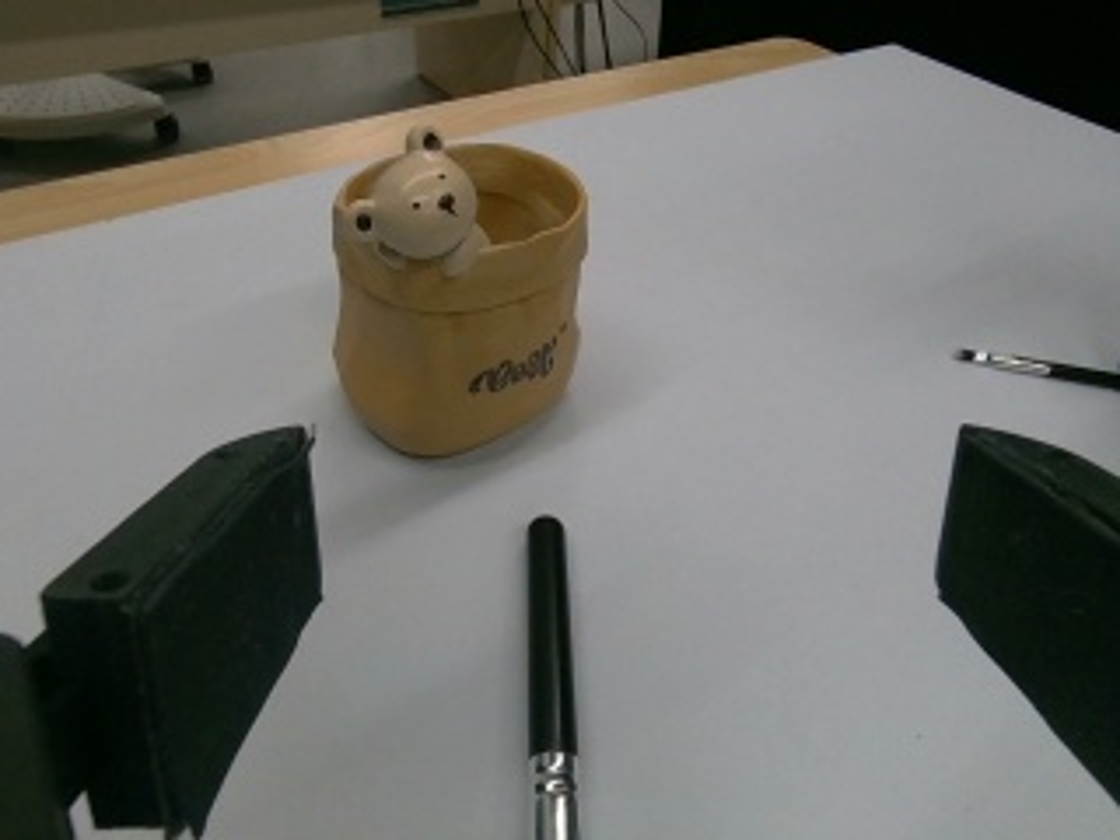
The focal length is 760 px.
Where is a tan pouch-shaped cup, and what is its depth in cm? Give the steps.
Location: (453, 344)
Endpoints: (341, 299), (575, 299)
Size in the image = 575 − 341 = 234 px
Real size ≈ 7.4 cm
Distance = focal length × real size ÷ size in the image = 760 × 7.4 ÷ 234 = 24.0 cm
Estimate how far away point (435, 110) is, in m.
0.51
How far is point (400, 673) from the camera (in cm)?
20.2
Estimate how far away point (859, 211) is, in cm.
40.7
